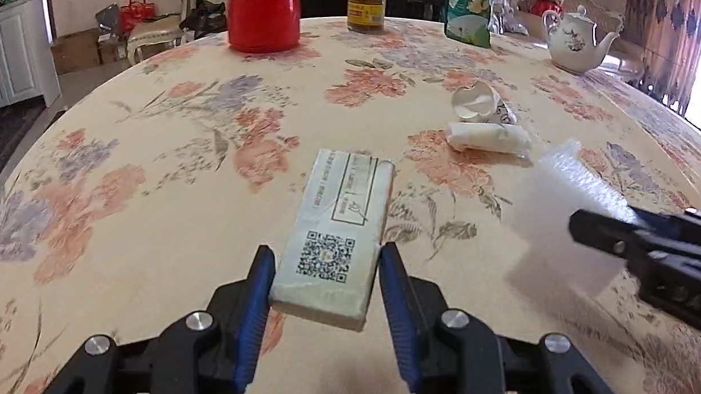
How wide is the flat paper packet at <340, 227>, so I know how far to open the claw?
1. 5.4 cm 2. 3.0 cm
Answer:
2
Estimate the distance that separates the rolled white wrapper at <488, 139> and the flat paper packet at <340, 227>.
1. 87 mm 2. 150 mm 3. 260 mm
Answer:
3
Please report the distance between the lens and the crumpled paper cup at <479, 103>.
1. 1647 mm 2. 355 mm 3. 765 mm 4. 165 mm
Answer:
2
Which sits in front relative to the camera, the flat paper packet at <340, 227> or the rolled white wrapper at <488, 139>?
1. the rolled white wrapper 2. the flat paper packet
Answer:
2
